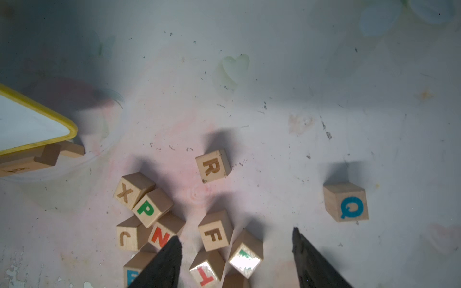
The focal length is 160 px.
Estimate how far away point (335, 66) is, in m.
0.19
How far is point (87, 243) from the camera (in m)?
0.25
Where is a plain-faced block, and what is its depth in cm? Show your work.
Location: (135, 184)
Edges: (120, 180), (143, 196)
Apparent span = √((143 − 120)² + (196 − 180)²) = 28 px
True span ≈ 3.3 cm
Depth = focal length × true span / apparent span = 160 × 3.3 / 28 = 18.9 cm
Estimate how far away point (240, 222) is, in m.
0.21
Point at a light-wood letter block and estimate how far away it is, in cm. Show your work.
Location: (133, 234)
Edges: (117, 225), (144, 243)
Apparent span = √((144 − 117)² + (243 − 225)²) = 32 px
True span ≈ 4.2 cm
Depth = focal length × true span / apparent span = 160 × 4.2 / 32 = 21.0 cm
